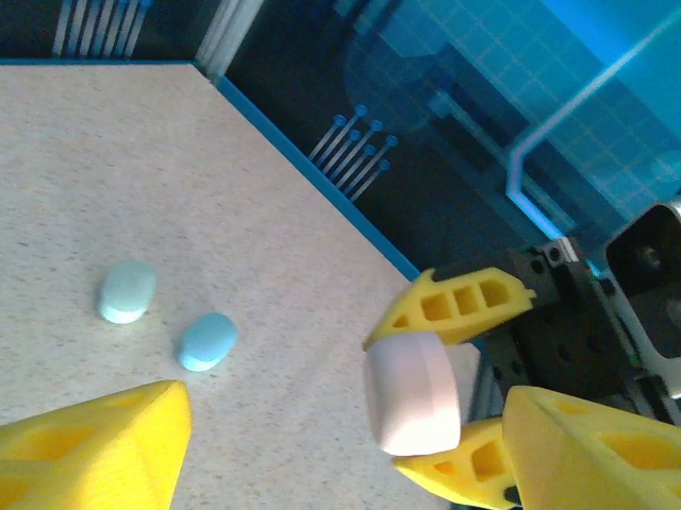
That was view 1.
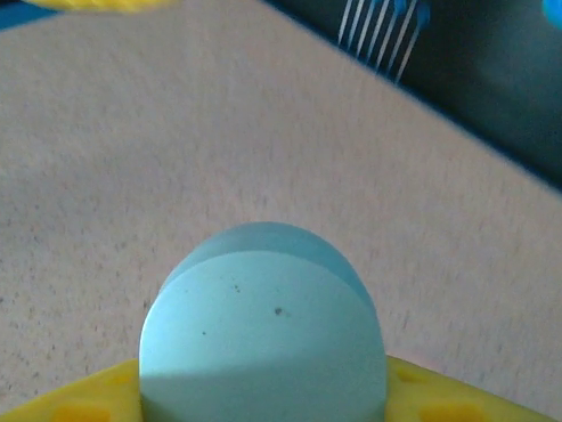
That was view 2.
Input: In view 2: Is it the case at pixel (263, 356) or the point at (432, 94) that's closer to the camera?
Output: the case at pixel (263, 356)
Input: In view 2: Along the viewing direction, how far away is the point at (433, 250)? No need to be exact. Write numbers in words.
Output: four hundred thirty-six millimetres
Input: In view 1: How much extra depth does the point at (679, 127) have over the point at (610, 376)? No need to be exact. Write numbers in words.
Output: three hundred eighty-seven millimetres
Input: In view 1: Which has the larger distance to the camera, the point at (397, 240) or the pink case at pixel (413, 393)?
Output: the point at (397, 240)
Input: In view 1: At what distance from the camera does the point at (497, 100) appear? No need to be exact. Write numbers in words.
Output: six hundred eight millimetres
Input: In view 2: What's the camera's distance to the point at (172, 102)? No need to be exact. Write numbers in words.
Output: five hundred twenty-four millimetres
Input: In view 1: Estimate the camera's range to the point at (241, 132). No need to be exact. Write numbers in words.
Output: six hundred seventy-two millimetres
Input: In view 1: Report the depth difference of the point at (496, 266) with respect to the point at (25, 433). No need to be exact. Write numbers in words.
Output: ninety-eight millimetres
